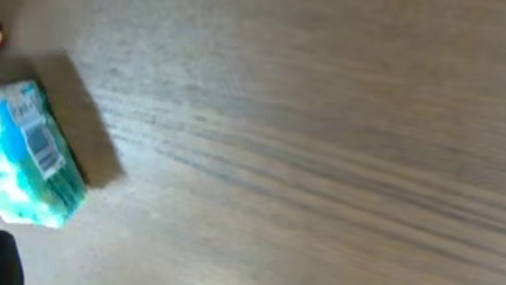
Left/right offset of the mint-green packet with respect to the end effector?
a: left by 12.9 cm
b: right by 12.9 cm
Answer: a
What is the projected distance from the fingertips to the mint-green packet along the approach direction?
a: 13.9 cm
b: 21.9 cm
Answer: a
